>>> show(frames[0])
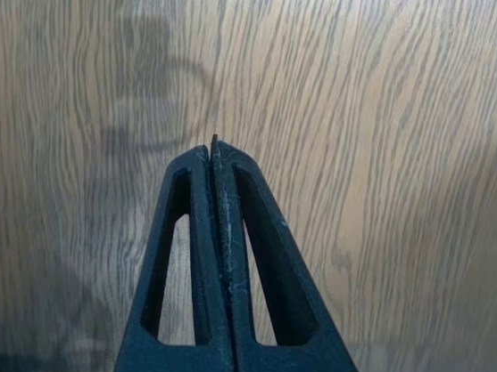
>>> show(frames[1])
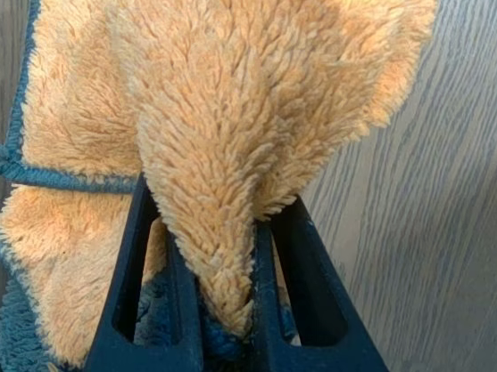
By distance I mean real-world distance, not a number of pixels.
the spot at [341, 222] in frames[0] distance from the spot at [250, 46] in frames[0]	16.7 centimeters
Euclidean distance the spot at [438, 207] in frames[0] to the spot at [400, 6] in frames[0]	17.0 centimeters
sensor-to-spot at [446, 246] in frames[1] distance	51.0 centimeters
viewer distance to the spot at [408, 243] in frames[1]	50.5 centimeters
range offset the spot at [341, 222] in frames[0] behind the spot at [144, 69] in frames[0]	7.2 centimeters
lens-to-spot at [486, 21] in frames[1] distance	43.4 centimeters
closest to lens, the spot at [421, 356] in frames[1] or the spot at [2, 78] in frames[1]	the spot at [2, 78] in frames[1]
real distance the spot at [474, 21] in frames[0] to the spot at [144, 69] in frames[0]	24.1 centimeters
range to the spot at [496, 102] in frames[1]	46.1 centimeters
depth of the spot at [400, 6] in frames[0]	42.5 centimeters
